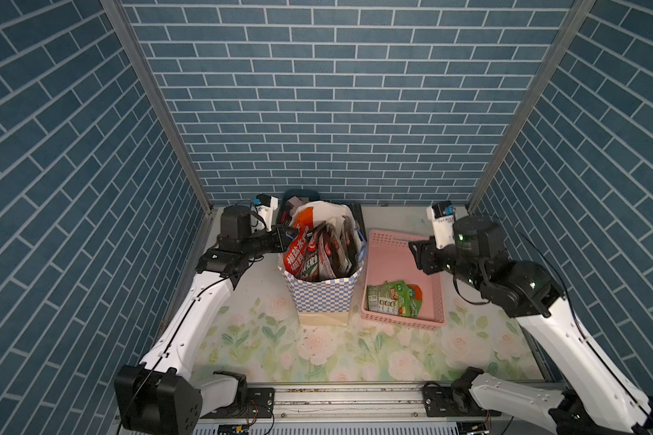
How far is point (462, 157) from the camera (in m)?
1.09
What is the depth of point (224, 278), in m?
0.52
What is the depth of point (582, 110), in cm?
73.0
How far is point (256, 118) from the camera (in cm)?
96.0
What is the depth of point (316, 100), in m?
0.92
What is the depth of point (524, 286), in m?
0.41
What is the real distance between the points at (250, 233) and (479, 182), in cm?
101.4
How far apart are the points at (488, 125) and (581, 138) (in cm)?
31.1
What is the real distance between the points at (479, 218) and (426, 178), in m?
0.74
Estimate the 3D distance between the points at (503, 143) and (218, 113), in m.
1.03
